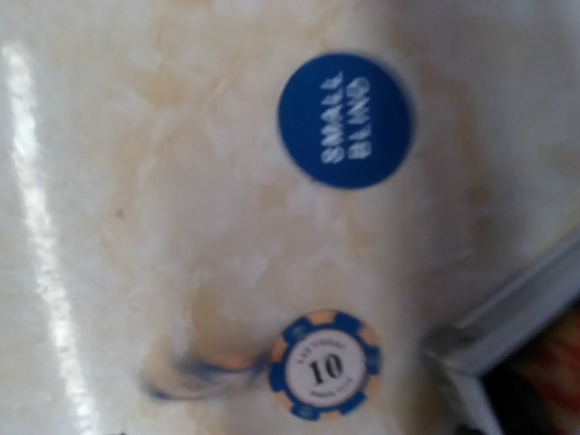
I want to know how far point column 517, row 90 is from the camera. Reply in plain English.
Depth: 17.2 cm.
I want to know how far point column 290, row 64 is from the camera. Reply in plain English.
Depth: 15.7 cm.
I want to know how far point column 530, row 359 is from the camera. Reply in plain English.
Depth: 13.5 cm.
